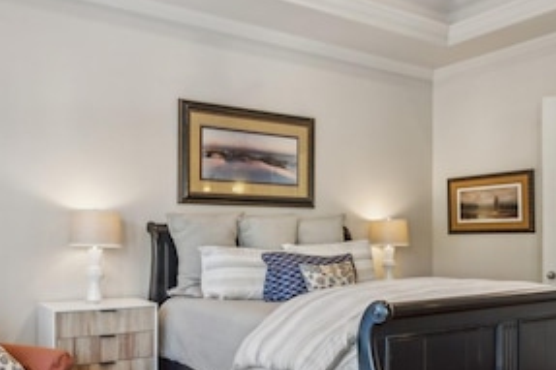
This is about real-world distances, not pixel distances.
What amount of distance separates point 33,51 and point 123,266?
1.59 meters

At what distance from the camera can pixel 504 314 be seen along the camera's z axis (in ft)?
9.17

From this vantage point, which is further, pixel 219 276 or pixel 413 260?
pixel 413 260

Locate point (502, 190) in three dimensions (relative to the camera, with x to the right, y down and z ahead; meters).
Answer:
(2.00, 0.08, 5.47)

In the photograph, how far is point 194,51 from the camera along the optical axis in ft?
14.5

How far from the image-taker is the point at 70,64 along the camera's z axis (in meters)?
3.79

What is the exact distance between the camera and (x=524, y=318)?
2.91m

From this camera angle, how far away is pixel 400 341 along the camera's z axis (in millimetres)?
2331

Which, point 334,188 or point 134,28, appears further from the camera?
point 334,188

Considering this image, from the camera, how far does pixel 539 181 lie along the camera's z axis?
522cm

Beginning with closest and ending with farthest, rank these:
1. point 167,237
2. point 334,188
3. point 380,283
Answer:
point 380,283
point 167,237
point 334,188

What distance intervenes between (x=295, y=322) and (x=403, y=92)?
3.85 metres

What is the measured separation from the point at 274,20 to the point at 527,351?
3.01 m

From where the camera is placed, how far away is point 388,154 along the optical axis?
5693 mm

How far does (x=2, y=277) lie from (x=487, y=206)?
4.32 metres

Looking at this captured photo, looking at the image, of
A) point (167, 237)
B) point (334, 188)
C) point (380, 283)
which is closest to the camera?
point (380, 283)

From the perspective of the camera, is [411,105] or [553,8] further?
[411,105]

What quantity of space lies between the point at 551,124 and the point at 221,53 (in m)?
2.77

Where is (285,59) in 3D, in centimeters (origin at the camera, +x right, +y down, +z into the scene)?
(3, -106, 499)

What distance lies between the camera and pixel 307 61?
5140 millimetres

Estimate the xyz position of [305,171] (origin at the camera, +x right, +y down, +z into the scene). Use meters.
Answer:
(0.21, -0.10, 5.01)

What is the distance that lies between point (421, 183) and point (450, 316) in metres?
3.52

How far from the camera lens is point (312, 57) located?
5.18 meters
